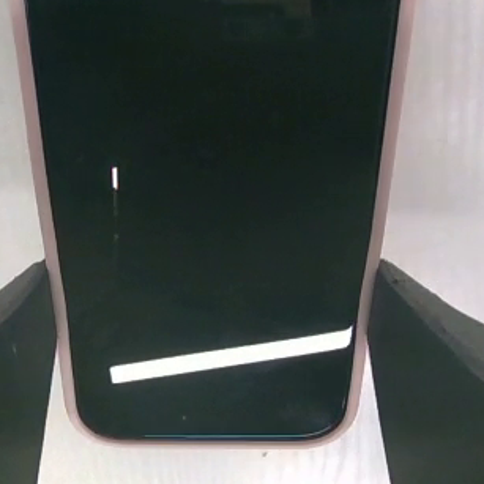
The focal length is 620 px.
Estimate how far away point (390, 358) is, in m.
0.12
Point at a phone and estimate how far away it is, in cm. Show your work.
Pixel: (208, 131)
Endpoints: (27, 131), (396, 131)
Size in the image = 396 − 27 = 369 px
Real size ≈ 7.2 cm
Distance from the camera = focal length × real size ÷ size in the image = 620 × 7.2 ÷ 369 = 12.1 cm
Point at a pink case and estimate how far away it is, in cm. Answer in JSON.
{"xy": [191, 440], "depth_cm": 15.4}
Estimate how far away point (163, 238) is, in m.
0.13
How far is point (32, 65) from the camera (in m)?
0.11
